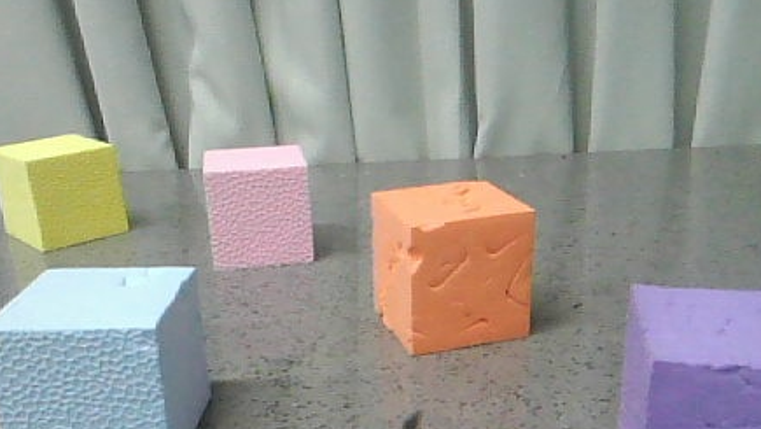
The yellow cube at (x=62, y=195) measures 8.0 centimetres across.
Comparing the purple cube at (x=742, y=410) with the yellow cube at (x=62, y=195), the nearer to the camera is the purple cube.
